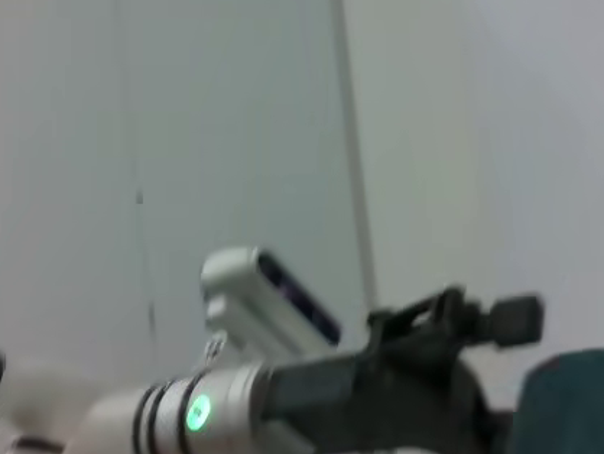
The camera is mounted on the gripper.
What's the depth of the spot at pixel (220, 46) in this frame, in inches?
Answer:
It's roughly 56.3 in from the lens.
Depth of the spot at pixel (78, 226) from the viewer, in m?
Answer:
Estimated at 1.418 m.
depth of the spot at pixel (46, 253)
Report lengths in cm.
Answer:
Its depth is about 141.4 cm.
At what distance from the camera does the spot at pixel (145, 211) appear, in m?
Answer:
Looks like 1.426 m.
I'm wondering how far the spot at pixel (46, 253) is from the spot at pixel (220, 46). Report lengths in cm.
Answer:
They're about 43.9 cm apart.
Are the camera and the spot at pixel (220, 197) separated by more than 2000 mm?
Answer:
no
